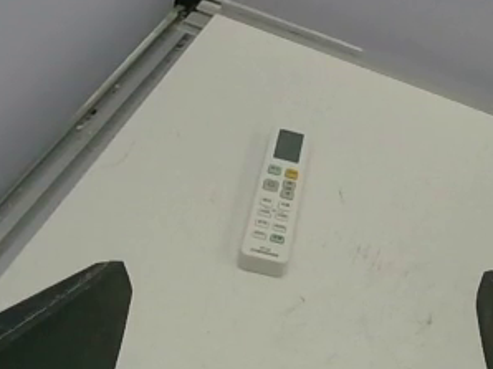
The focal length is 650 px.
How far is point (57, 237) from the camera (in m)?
0.454
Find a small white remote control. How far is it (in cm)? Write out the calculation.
Location: (268, 237)
Edge pixels: (253, 197), (298, 207)
Size in pixels = √((298 - 253)² + (207 - 197)²) = 46 px
True size ≈ 3.7 cm
Distance from the camera = focal length · true size / size in pixels = 650 · 3.7 / 46 = 52.3 cm
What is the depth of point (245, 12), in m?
0.698
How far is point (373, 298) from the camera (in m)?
0.480
